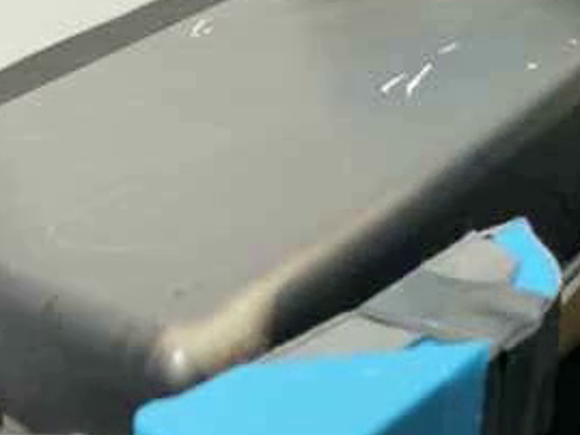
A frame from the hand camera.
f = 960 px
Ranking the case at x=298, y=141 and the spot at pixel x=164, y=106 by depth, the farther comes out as the spot at pixel x=164, y=106.
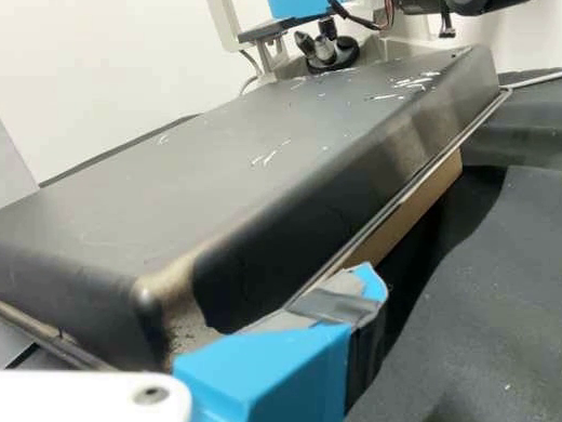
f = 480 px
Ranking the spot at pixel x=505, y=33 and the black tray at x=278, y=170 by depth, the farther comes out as the spot at pixel x=505, y=33.
